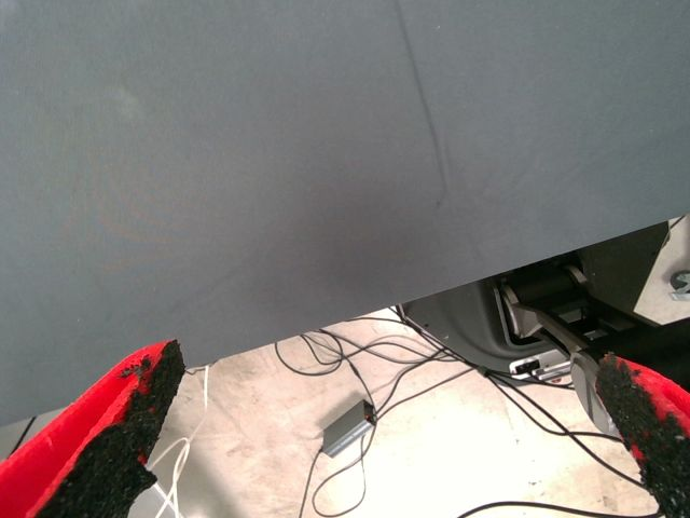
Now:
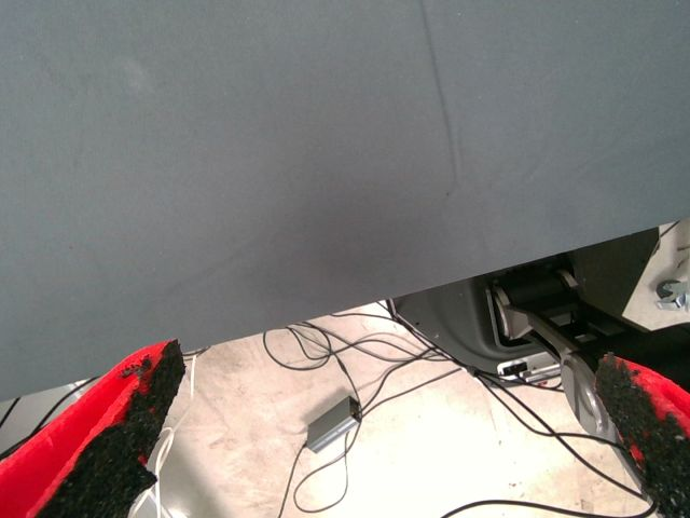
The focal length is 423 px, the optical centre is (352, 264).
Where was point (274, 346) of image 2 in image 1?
[286, 353]
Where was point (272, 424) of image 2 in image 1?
[287, 430]
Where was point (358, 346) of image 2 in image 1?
[370, 350]
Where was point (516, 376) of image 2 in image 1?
[529, 374]
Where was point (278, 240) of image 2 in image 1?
[274, 255]
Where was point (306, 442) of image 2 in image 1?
[322, 447]
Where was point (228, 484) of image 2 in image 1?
[246, 490]
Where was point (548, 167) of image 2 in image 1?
[537, 172]
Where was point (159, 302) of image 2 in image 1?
[161, 321]
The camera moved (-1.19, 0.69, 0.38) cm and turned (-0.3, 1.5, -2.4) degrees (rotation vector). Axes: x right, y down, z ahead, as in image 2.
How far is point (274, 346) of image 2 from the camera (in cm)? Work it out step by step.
Same point in image 1: (286, 353)
Lens distortion: small
Without the rotation = (286, 353) rotated by (0.3, -1.5, 2.4) degrees = (271, 348)
Shift in x = 271 − 274 = -3 px, too small to triangulate
Depth by eye ≈ 154.4 cm
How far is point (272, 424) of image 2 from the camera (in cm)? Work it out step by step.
Same point in image 1: (287, 430)
Lens distortion: small
Without the rotation = (287, 430) rotated by (0.3, -1.5, 2.4) degrees = (269, 425)
Shift in x = 269 − 272 = -3 px, too small to triangulate
Depth by eye ≈ 170.8 cm
